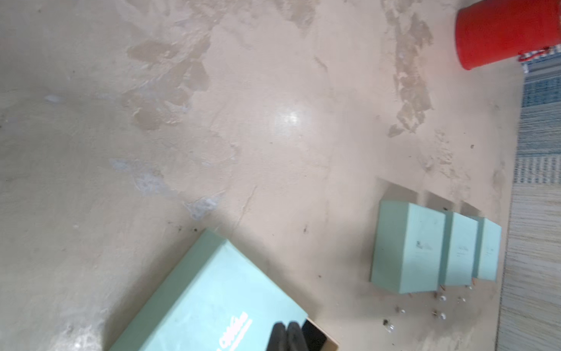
Input: Checking: how far is pixel column 34, row 108 from pixel column 474, row 188?
1: 126 cm
2: 27 cm
3: 58 cm
4: 271 cm
Output: 3: 58 cm
Input: Going by depth from the camera, is pixel column 34, row 108 the nearer one relative to pixel column 467, row 350?
1: No
2: Yes
Output: 2: Yes
Input: From the camera's point of view, which is nearer: pixel column 547, row 127 or pixel column 281, row 175?
1: pixel column 281, row 175
2: pixel column 547, row 127
Output: 1: pixel column 281, row 175
Input: Give me the direct distance from pixel column 248, row 10 to pixel column 281, row 175.
1: 6 cm
2: 12 cm
3: 42 cm
4: 22 cm
Output: 2: 12 cm
Input: Let me know the depth of pixel column 474, row 188.
1: 33 cm
2: 46 cm
Output: 2: 46 cm
Input: I need to know: is pixel column 248, row 10 nearer the camera than pixel column 428, row 26 is?
1: No
2: Yes
Output: 2: Yes
Input: Measure pixel column 547, row 127 to pixel column 467, row 350, straight line.
1: 32 cm
2: 18 cm
3: 54 cm
Output: 3: 54 cm
